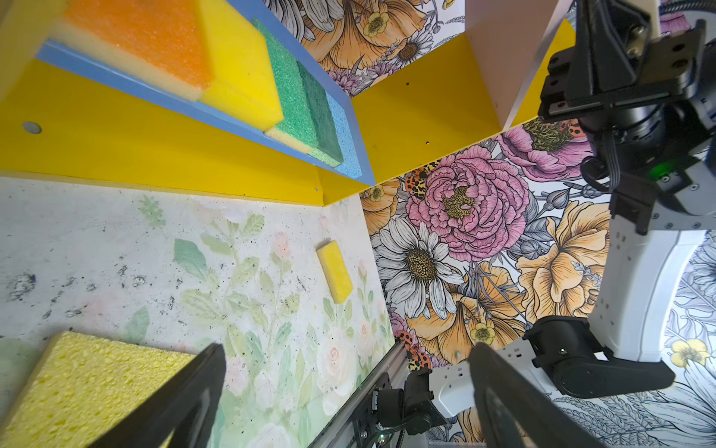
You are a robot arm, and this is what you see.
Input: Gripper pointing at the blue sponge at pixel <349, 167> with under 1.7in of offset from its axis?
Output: Yes
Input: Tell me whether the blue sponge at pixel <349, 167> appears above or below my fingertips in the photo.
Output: Above
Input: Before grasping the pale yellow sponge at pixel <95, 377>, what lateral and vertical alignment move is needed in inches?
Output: left: 7.4 / down: 3.9
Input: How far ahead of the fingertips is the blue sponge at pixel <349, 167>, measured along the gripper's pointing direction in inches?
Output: 12.2
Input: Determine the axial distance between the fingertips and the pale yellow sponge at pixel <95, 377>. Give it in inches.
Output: 2.3
